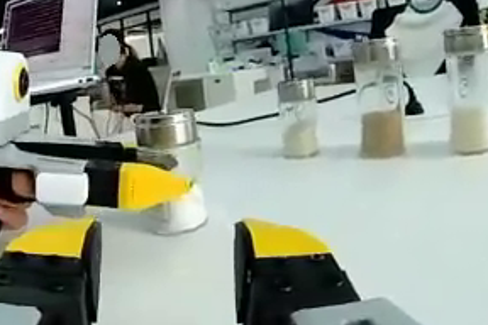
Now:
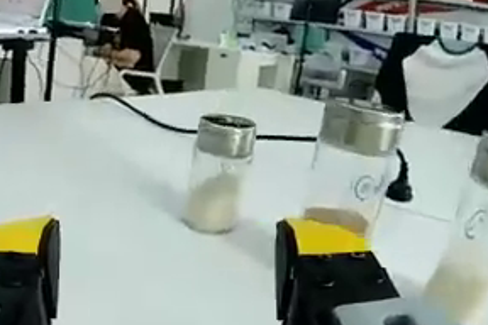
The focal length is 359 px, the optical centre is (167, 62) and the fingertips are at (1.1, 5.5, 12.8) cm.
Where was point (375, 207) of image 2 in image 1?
[401, 112]
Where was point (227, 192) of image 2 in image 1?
[310, 123]
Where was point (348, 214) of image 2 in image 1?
[386, 114]
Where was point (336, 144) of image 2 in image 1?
[366, 63]
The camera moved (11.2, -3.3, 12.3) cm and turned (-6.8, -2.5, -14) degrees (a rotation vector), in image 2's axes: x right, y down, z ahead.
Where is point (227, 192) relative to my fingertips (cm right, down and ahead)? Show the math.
Same point in image 1: (310, 123)
Lens distortion: too large to triangulate
Depth ≈ 24.8 cm
Right of the camera ≈ 4.4 cm
Down from the camera ≈ 9.5 cm
From the fingertips = (right, down, depth) - fingertips = (4.4, 9.5, 24.8) - (1.1, 5.5, 12.8) = (3.3, 4.0, 12.0) cm
If I closed now, would that point be between the fingertips? no
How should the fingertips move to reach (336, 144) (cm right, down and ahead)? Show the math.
Same point in image 1: (366, 63)
Lens distortion: large, but it has little effect on this depth
Without the rotation = (366, 63) rotated by (6.8, 2.5, 14) degrees = (385, 72)
Disparity in y = 72 - 144 = -72 px
Pixels from centre = 72 - 62 = 10 px
Depth = (focal length × move down - pixels from centre × move ahead) / disparity = (359 × (-3.3) - 10 × 12.3) / (-72) = (-1184.7 - 123) / (-72) = -1307.7 / (-72) = 18.2 cm
Right of the camera ≈ 9.5 cm
Down from the camera ≈ 4.6 cm
From the fingertips = (right, down, depth) - fingertips = (9.5, 4.6, 18.2) - (1.1, 5.5, 12.8) = (8.4, -0.9, 5.4) cm
If I closed now, would that point be between the fingertips? no
